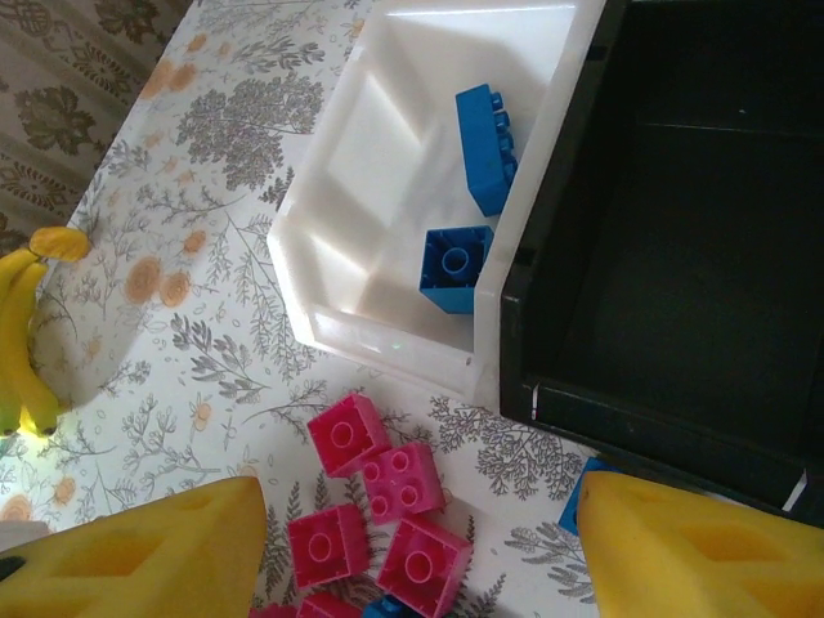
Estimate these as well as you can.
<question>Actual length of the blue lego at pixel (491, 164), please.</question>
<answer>around 2.8 inches</answer>
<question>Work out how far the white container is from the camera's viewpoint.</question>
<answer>Maybe 11.1 inches.</answer>
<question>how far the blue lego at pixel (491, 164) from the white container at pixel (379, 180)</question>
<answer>~2.6 inches</answer>
